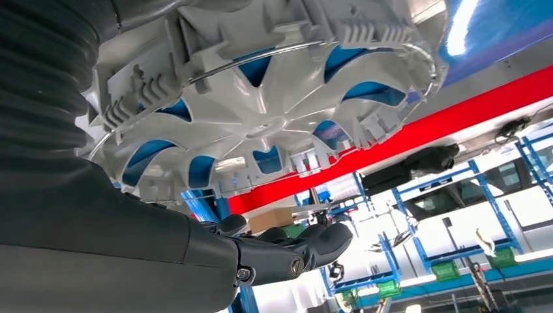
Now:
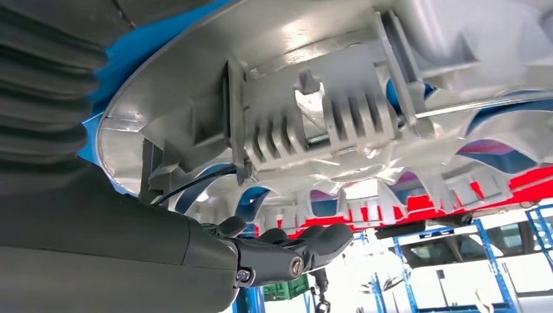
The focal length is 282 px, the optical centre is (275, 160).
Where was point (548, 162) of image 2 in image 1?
[410, 92]
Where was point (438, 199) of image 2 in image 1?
[358, 140]
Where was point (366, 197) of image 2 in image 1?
[304, 150]
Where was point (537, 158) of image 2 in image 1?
[404, 89]
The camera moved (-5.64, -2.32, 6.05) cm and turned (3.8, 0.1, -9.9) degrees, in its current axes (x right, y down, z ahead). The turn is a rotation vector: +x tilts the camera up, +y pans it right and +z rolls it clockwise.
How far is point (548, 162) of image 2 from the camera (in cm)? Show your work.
In image 1: (410, 92)
Lens distortion: small
With the camera's turn undone = (410, 92) rotated by (-3.8, -0.1, 9.9) degrees = (416, 135)
Parallax in x = 416 - 548 = -132 px
Pixels from centre = 416 - 275 = 141 px
Depth = (focal length * move right - pixels from centre * move ahead) / parallax = (282 * (-5.64) - 141 * 6.05) / (-132) = (-1590.48 - 853.05) / (-132) = -2443.53 / (-132) = 18.5 cm
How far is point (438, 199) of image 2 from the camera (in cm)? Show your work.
In image 1: (358, 140)
Lens distortion: small
With the camera's turn undone = (358, 140) rotated by (-3.8, -0.1, 9.9) degrees = (358, 173)
Parallax in x = 358 - 438 = -80 px
Pixels from centre = 358 - 275 = 83 px
Depth = (focal length * move right - pixels from centre * move ahead) / parallax = (282 * (-5.64) - 83 * 6.05) / (-80) = (-1590.48 - 502.15) / (-80) = -2092.63 / (-80) = 26.2 cm
